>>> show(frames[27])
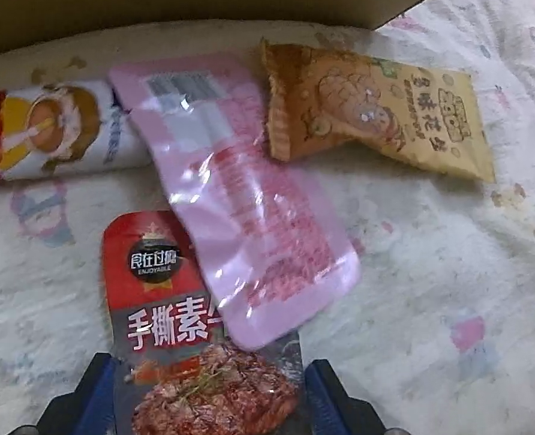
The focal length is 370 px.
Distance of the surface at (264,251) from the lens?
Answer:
Approx. 118 mm
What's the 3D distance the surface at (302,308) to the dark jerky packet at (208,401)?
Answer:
Approx. 43 mm
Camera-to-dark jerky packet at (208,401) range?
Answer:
Approx. 98 mm
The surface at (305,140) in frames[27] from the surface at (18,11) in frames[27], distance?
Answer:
Approx. 120 mm
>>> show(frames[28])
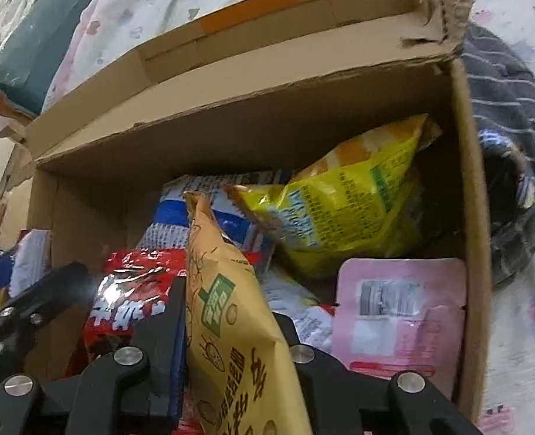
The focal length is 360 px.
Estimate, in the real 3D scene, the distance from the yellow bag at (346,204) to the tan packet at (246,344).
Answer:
Approx. 98 mm
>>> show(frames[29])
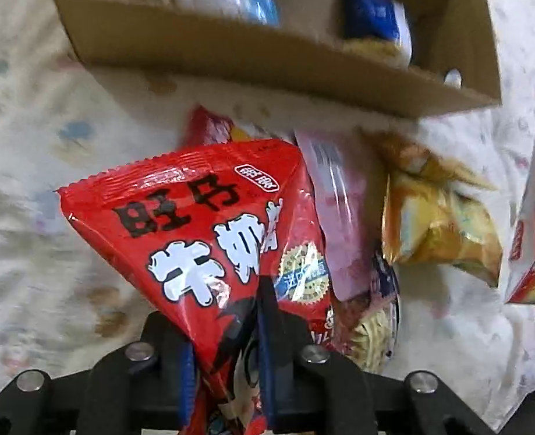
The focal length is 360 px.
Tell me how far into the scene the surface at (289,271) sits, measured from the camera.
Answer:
Approx. 132 mm
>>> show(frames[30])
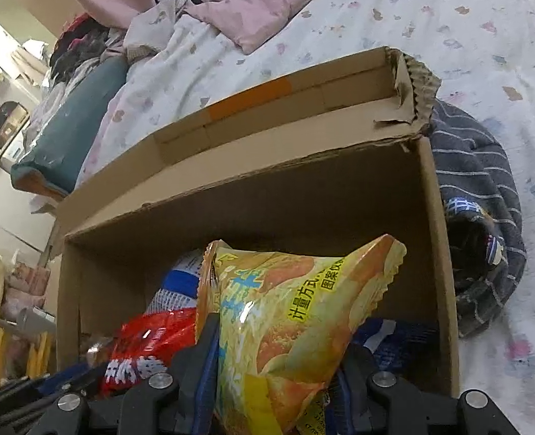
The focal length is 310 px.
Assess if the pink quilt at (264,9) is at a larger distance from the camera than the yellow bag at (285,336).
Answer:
Yes
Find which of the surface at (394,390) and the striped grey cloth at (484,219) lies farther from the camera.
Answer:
The striped grey cloth at (484,219)
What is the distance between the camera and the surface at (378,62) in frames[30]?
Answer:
Approx. 251 mm
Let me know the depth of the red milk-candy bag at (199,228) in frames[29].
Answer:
Approx. 102 mm
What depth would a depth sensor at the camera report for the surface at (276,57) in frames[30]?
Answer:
Approx. 498 mm
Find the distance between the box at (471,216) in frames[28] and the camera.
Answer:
Approx. 117 mm
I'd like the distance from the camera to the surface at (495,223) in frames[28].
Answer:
Approx. 165 mm
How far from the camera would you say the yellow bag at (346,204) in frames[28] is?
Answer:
Approx. 159 mm
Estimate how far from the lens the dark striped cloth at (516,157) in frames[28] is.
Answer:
Approx. 152 mm
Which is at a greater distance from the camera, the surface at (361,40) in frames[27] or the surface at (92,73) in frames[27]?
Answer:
The surface at (361,40) in frames[27]
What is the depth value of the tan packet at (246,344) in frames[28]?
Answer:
Approx. 75 mm
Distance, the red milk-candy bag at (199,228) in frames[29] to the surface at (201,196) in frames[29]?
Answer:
Approx. 12 mm
